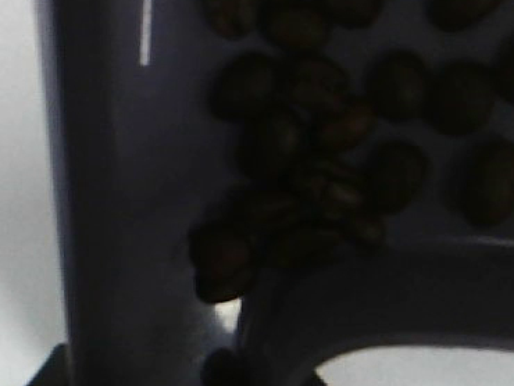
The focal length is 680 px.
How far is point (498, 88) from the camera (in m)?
0.118
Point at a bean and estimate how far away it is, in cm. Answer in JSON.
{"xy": [493, 182], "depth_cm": 12.1}
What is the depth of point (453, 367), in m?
0.119
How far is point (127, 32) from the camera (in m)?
0.118
